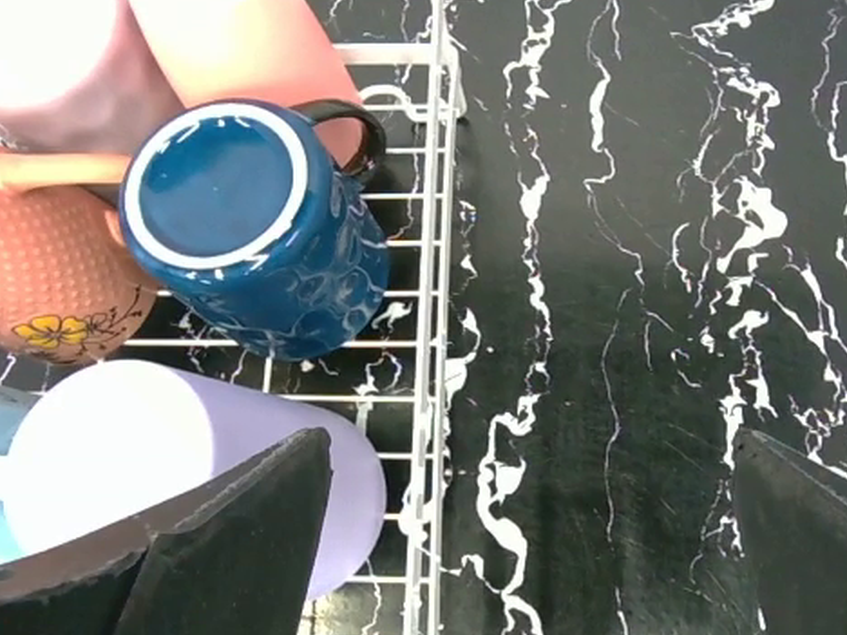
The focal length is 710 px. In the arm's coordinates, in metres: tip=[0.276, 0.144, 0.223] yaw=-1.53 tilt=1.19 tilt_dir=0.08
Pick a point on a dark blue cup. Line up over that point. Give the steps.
Dark blue cup: at (241, 214)
Where the gripper would land: (565, 528)
Gap right in the picture ≈ -0.113 m
Gap up in the picture ≈ 0.104 m
Picture right, in the arm's axes = (cos(yaw), sin(yaw)) = (cos(-1.53), sin(-1.53)) = (0.041, -0.999)
Picture up, in the arm's axes = (-sin(yaw), cos(yaw)) = (0.999, 0.041)
Move = gap right * picture right + gap up * picture up = -0.113 * (0.041, -0.999) + 0.104 * (0.999, 0.041) = (0.099, 0.117) m
New position = tip + move = (0.276, 0.144) + (0.099, 0.117) = (0.375, 0.261) m
Length of the move = sqrt(0.099^2 + 0.117^2) = 0.153 m
Lined up before the move (within 0.02 m)? 0.153 >= 0.02, so no
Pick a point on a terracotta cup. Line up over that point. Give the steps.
Terracotta cup: at (44, 281)
Where the gripper would land: (565, 528)
Gap right in the picture ≈ -0.203 m
Gap up in the picture ≈ 0.089 m
Picture right, in the arm's axes = (cos(yaw), sin(yaw)) = (cos(-1.53), sin(-1.53)) = (0.041, -0.999)
Picture up, in the arm's axes = (-sin(yaw), cos(yaw)) = (0.999, 0.041)
Move = gap right * picture right + gap up * picture up = -0.203 * (0.041, -0.999) + 0.089 * (0.999, 0.041) = (0.081, 0.206) m
New position = tip + move = (0.276, 0.144) + (0.081, 0.206) = (0.357, 0.350) m
Length of the move = sqrt(0.081^2 + 0.206^2) = 0.221 m
Lined up before the move (within 0.02 m)? 0.221 >= 0.02, so no
